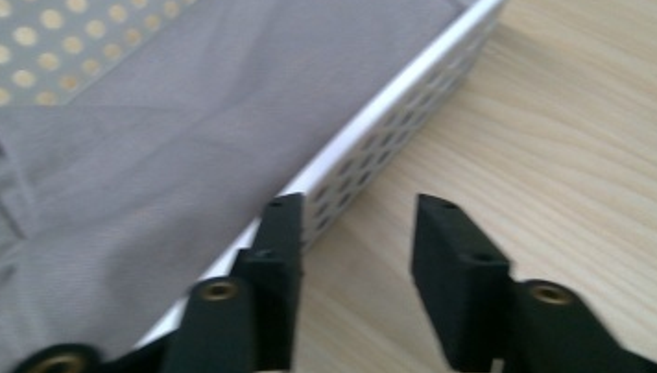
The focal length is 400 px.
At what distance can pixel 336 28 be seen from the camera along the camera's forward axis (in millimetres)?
229

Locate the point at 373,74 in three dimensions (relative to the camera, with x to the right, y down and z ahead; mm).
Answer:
(23, -58, 209)

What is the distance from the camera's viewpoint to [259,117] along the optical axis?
0.642 ft

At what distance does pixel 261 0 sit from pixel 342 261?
0.536ft

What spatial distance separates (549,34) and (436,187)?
4.81 inches

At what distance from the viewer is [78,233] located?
0.16m

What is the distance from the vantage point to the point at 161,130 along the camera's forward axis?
0.20m

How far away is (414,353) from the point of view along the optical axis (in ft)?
0.54

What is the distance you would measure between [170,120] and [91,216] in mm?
60

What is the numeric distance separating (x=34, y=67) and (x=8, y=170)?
5.0 cm

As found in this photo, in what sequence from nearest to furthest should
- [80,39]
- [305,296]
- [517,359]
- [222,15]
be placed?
[517,359] → [305,296] → [80,39] → [222,15]

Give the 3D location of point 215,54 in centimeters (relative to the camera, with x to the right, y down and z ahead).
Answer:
(-6.1, -7.1, 21.6)

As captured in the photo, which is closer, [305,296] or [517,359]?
[517,359]

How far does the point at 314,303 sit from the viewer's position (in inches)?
6.77

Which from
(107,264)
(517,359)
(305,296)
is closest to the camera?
(517,359)

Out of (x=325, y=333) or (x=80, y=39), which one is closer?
(x=325, y=333)

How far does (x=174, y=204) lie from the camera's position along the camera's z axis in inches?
6.55

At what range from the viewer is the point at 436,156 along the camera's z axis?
201mm

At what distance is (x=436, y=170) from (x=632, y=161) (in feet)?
0.31

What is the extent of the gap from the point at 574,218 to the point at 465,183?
0.05 metres

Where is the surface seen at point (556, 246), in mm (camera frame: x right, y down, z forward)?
(102, 27, 180)

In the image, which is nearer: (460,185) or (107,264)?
(107,264)

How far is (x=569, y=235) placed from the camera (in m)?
0.18
